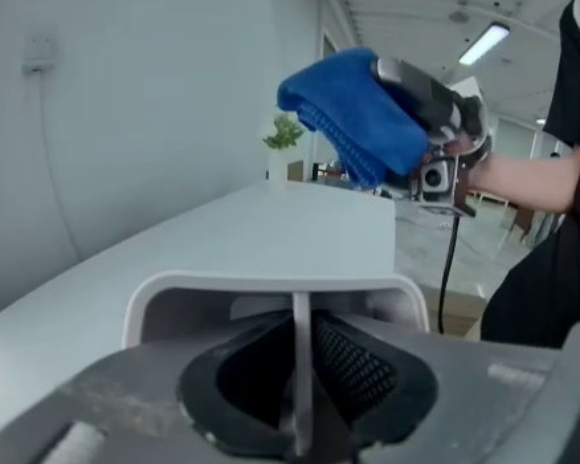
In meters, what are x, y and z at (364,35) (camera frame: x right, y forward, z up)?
(1.092, 2.017, 2.879)

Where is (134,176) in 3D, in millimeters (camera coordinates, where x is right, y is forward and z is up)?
(-500, 536, 164)

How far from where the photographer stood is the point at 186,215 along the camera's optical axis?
633 millimetres

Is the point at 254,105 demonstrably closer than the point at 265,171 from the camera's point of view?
Yes

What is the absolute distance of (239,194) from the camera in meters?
0.821

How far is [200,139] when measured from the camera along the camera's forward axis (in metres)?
0.726

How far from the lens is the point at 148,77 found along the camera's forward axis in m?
0.446

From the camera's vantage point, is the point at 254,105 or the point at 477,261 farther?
the point at 477,261

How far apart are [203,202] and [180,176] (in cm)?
16.5

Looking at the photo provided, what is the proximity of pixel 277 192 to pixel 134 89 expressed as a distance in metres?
0.628

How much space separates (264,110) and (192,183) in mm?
632

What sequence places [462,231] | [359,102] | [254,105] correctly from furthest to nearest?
[462,231]
[254,105]
[359,102]

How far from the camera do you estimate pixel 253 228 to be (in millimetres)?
526

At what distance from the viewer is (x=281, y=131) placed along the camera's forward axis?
22.92 inches

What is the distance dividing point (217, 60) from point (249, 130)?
1.288 feet

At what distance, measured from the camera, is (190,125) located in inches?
25.83

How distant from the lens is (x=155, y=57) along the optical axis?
430 millimetres

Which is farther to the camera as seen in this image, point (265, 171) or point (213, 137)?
point (265, 171)

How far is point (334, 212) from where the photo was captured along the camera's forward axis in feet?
2.084

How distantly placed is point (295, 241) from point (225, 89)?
767 mm

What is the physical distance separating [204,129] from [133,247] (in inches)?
21.21

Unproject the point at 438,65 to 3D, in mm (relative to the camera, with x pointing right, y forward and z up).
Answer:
(2548, 2210, 2784)

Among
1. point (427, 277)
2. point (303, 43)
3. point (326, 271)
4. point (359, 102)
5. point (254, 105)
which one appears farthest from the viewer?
point (427, 277)
